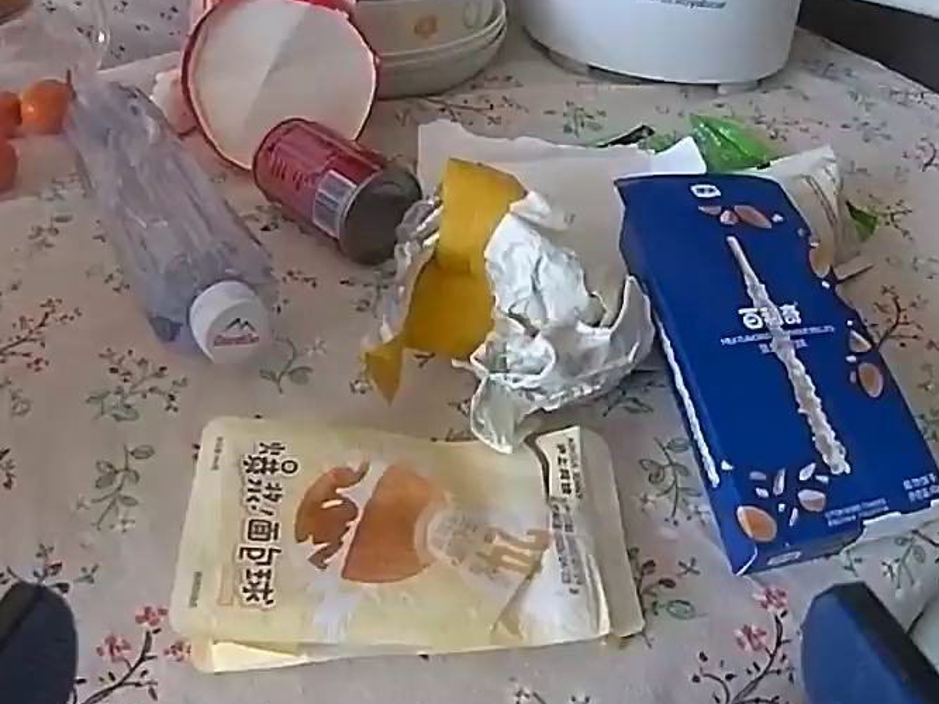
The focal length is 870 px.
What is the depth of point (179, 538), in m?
0.302
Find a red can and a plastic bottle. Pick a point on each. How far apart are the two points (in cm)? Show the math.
Red can: at (330, 176), depth ≈ 40.7 cm
Plastic bottle: at (176, 221), depth ≈ 36.2 cm
Gap in the image plane ≈ 6.7 cm
Depth gap = 40.7 - 36.2 = 4.5 cm
Distance = √(gap in the image plane² + depth gap²) = √(6.7² + 4.5²) = 8.1 cm
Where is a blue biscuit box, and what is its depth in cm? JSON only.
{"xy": [774, 365], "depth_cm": 31.3}
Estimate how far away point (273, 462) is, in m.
0.299
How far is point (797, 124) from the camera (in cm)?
55.0
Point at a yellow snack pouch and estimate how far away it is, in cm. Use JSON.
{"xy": [404, 541], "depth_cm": 27.9}
